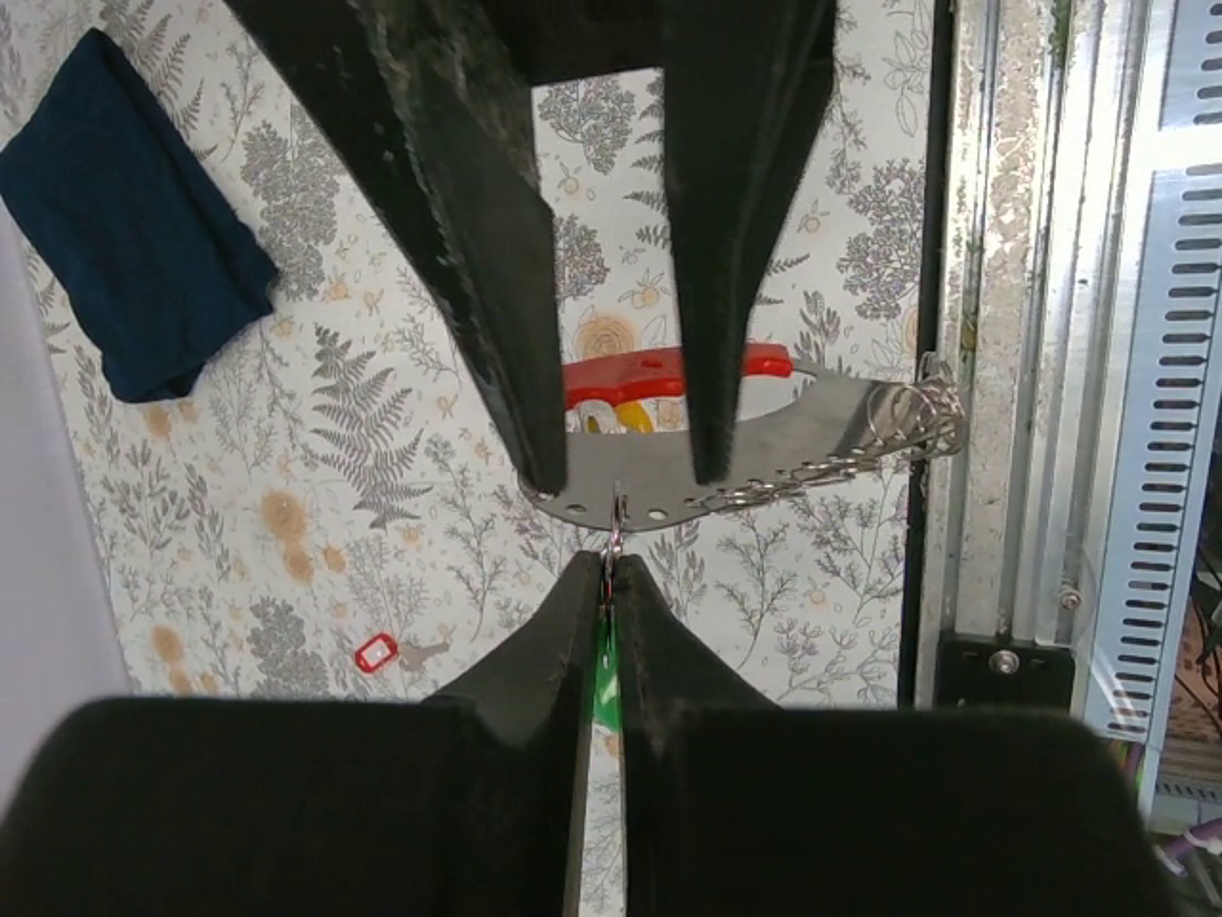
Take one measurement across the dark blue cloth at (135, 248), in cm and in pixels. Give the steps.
True size ~ 21.6 cm
Opposite edges: (37, 109), (212, 355)
Size in the image = sqrt((212 - 37)**2 + (355 - 109)**2) = 302 px
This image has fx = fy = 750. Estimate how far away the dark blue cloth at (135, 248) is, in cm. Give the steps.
Depth = focal length * true size / size in the image = 750 * 21.6 / 302 = 53.6 cm
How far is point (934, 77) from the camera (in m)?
0.365
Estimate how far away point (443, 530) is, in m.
0.542
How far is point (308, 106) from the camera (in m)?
0.093
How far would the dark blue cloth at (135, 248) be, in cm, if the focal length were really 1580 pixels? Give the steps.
Depth = focal length * true size / size in the image = 1580 * 21.6 / 302 = 113.0 cm
